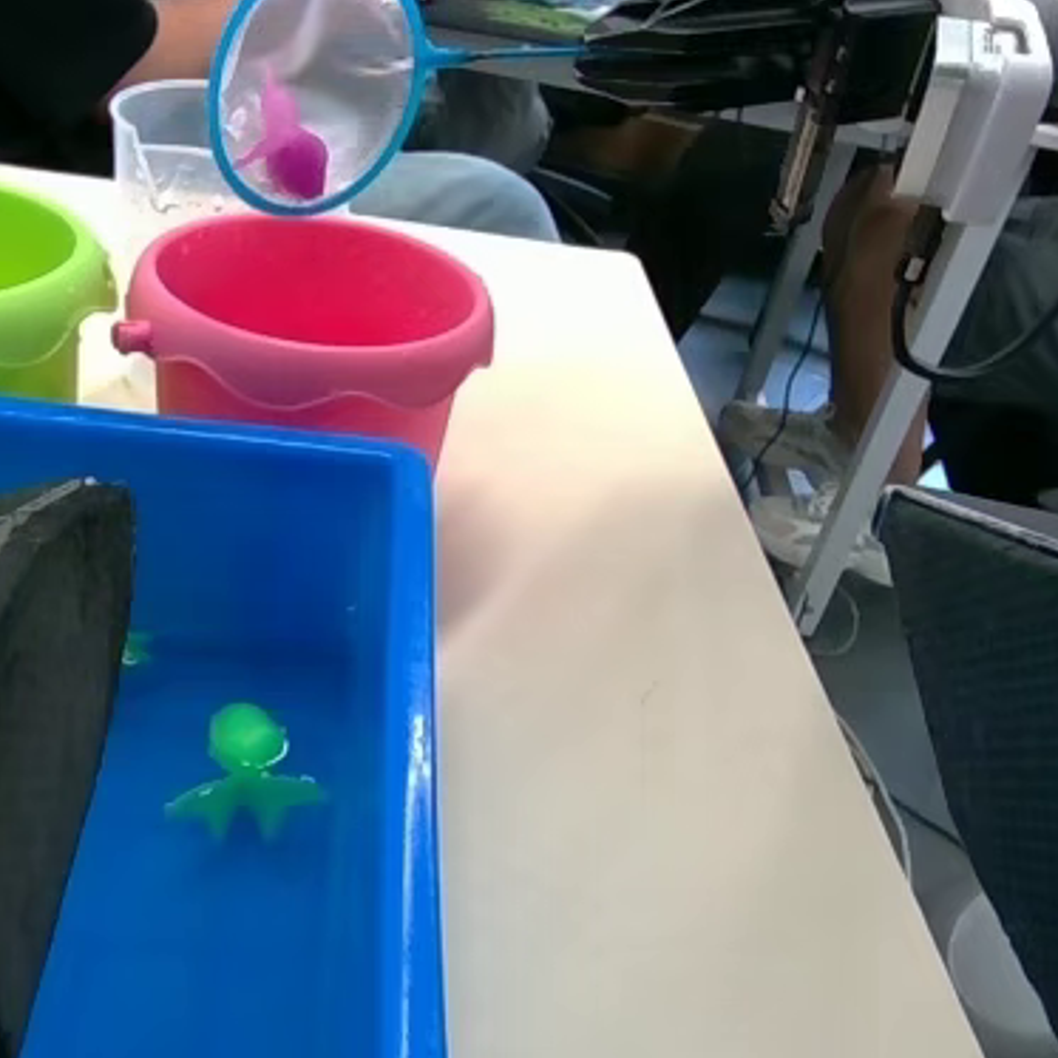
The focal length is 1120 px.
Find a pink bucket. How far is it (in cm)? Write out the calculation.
Location: (282, 353)
Opposite edges: (131, 289), (486, 364)
Apparent size = √((486 − 131)² + (364 − 289)²) = 363 px
Actual size ≈ 11.1 cm
Depth = focal length × actual size / apparent size = 1120 × 11.1 / 363 = 34.2 cm
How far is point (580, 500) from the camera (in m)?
0.46
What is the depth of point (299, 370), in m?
0.32
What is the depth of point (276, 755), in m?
0.28
